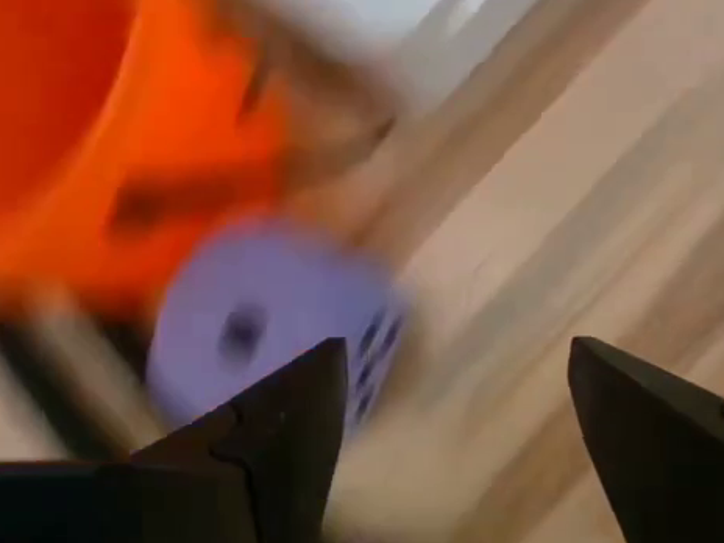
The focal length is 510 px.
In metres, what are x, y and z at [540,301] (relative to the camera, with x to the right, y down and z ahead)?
(0.086, 0.015, 0.236)

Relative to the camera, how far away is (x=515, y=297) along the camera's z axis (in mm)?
240

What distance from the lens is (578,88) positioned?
9.62 inches

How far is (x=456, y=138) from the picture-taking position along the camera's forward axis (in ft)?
0.85

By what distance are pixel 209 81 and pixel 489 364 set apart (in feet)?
0.56

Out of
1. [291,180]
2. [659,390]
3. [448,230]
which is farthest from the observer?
[291,180]

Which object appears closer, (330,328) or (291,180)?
(330,328)

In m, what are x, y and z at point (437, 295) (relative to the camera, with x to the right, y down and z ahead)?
(0.038, 0.012, 0.252)

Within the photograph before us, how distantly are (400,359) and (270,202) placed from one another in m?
0.11

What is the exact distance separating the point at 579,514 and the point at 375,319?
12.9 cm

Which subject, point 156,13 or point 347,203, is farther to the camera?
point 347,203

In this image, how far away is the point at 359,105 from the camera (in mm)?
280

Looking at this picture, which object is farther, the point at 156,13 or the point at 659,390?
the point at 156,13

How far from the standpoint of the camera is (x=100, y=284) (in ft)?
0.72

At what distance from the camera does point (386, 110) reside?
0.28 metres

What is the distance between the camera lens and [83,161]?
0.16 m

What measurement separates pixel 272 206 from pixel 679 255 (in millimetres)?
207

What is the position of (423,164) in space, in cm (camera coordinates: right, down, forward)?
(3.3, -5.6, 26.4)

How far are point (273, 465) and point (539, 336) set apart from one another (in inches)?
7.58

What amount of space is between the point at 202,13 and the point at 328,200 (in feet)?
0.36

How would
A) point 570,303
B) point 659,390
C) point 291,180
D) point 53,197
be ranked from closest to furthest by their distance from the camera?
1. point 659,390
2. point 53,197
3. point 570,303
4. point 291,180

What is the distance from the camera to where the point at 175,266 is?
0.807ft

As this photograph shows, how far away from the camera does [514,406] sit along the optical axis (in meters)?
0.23
